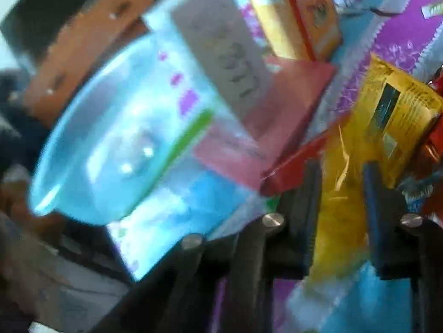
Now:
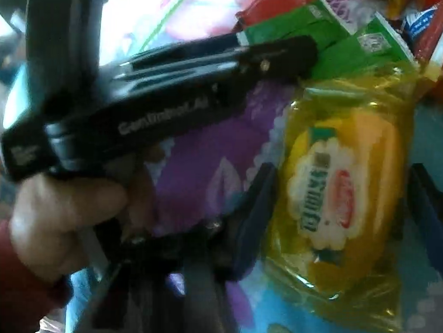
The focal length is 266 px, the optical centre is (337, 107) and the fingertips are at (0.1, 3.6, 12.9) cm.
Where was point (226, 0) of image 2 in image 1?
[250, 145]
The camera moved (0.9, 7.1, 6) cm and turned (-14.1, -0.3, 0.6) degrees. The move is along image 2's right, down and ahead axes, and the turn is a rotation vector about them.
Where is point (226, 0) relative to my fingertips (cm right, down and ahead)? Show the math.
Match in image 1: (250, 145)
Lens distortion: too large to triangulate
Depth by eye ~ 22.3 cm
Right of the camera ~ -10.6 cm
Down from the camera ~ -10.2 cm
From the fingertips = (right, down, depth) - fingertips = (-10.6, -10.2, 22.3) - (0.1, 3.6, 12.9) = (-10.7, -13.8, 9.4) cm
Would closing now pinch that exact spot? no
